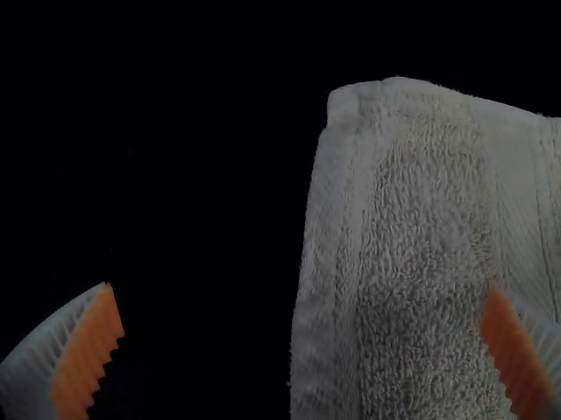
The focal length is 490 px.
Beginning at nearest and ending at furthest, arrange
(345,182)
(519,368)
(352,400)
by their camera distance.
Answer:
(519,368) < (352,400) < (345,182)

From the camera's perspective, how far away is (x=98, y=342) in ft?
0.343

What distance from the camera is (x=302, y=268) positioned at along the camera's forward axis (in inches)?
5.54

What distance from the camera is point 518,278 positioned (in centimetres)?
14.1

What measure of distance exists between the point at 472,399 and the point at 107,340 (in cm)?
10.5

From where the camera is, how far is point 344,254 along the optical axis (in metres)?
0.141

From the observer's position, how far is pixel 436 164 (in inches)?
5.98

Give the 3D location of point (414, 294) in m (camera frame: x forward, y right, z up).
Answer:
(0.139, 0.032, -0.022)

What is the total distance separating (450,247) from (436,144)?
0.035m

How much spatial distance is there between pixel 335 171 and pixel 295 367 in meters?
0.061

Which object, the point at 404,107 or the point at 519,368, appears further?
the point at 404,107

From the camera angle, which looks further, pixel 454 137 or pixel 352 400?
pixel 454 137

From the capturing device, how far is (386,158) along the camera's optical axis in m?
0.150

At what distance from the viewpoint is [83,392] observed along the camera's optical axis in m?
0.093

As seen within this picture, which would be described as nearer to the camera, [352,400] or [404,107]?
[352,400]

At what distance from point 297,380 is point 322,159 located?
0.067 meters

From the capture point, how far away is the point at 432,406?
0.415 ft

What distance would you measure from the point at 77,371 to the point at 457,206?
0.121 meters

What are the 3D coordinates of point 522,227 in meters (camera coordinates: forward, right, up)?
(0.148, 0.073, -0.003)

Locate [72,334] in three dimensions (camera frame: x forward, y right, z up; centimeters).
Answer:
(9.4, -5.3, -2.6)

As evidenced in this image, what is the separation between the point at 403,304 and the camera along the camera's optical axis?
13.7 centimetres

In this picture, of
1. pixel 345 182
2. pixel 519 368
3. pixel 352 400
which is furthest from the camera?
pixel 345 182
